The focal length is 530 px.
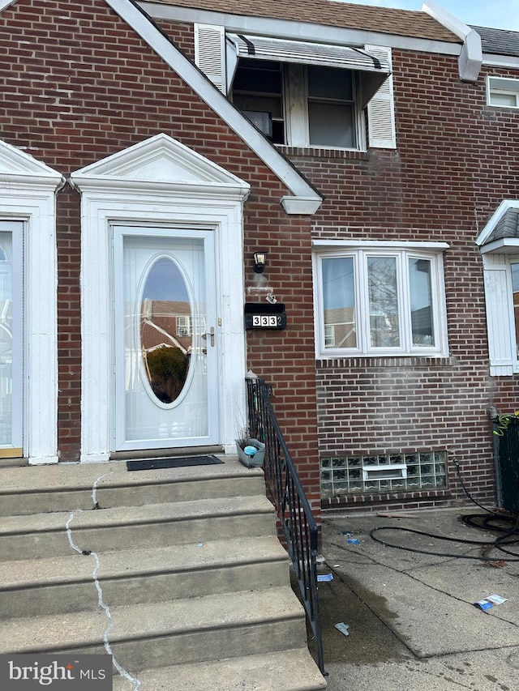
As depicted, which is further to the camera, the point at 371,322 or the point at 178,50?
the point at 371,322

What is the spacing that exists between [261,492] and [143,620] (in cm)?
129

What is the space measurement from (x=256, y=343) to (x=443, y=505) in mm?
3805

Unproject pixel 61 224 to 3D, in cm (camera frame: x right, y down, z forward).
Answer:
(-171, -104, 454)

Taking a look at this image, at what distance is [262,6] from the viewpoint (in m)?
7.31

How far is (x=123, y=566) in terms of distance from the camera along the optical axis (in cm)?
316

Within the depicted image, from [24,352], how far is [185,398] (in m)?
1.42

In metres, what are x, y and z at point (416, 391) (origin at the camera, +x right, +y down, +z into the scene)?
(2.06, 0.61, 6.88)

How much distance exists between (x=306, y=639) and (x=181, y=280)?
310cm

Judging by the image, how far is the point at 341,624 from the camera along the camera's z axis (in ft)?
12.0

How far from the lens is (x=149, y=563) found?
3203 millimetres

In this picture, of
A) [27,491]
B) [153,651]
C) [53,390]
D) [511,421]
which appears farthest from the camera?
[511,421]

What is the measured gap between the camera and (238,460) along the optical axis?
14.4ft

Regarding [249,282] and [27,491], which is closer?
[27,491]

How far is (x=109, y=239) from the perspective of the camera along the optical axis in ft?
15.3

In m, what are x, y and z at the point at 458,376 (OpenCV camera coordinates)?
(2.67, 0.41, 7.04)

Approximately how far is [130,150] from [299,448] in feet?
10.2

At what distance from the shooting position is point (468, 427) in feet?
23.1

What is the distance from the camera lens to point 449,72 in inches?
288

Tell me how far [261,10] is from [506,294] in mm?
5105

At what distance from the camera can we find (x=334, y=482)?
660cm

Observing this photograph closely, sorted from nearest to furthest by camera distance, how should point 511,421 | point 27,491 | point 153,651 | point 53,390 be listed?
point 153,651 < point 27,491 < point 53,390 < point 511,421
